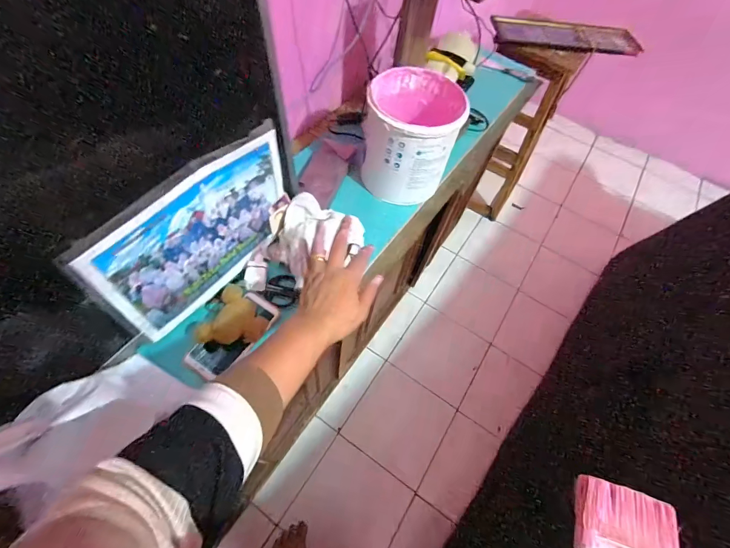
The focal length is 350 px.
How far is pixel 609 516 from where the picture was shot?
305 millimetres

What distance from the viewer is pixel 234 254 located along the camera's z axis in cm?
57.8

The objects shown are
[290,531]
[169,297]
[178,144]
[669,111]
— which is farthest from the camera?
[669,111]

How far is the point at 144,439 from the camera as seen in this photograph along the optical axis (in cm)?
30.0

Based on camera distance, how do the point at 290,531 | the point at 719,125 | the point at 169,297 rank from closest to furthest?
the point at 169,297
the point at 290,531
the point at 719,125

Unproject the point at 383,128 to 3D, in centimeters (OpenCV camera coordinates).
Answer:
(3.3, -25.2, 60.4)

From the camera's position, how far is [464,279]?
151.3 cm

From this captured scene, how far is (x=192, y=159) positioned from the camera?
421 mm

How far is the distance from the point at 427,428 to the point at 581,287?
0.876 metres

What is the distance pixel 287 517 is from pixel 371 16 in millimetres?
1315

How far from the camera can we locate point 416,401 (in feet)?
3.956

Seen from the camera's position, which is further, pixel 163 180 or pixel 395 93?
pixel 395 93

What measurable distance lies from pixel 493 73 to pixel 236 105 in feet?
2.753

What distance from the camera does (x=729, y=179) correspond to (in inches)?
56.95

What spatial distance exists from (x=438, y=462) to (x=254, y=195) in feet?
3.307

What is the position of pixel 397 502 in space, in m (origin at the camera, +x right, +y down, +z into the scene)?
(0.097, 0.687, 1.050)

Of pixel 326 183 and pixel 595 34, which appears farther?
pixel 595 34

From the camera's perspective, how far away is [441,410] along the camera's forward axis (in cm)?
119.7

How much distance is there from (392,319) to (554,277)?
2.388ft

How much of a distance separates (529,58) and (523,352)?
39.86 inches

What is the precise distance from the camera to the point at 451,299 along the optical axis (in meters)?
1.399

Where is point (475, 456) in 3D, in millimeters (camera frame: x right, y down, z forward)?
(358, 589, 1127)
